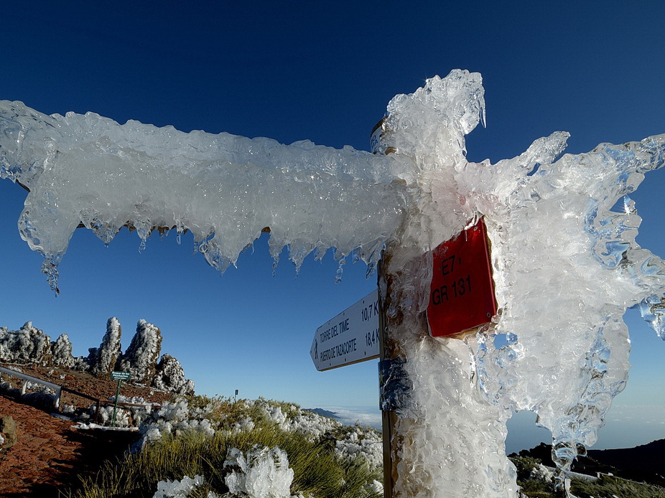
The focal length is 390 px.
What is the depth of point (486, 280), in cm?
59.9
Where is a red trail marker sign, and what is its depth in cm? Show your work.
Pixel: (461, 284)
Endpoints: (452, 335), (477, 221)
Span in the image = √((477 - 452)² + (335 - 221)²) = 117 px
Real span ≈ 19.0 cm
Distance from the camera = focal length × real span / span in the image = 390 × 19.0 / 117 = 63.3 cm
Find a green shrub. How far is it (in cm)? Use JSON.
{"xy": [208, 463], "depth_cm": 146.7}
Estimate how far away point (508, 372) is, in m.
0.605
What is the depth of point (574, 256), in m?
0.579
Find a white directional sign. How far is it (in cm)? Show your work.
Pixel: (349, 336)
Endpoints: (315, 367), (378, 309)
Span in the image = √((378 - 315)² + (367 - 309)²) = 86 px
Real span ≈ 19.6 cm
Distance from the camera = focal length × real span / span in the image = 390 × 19.6 / 86 = 88.9 cm
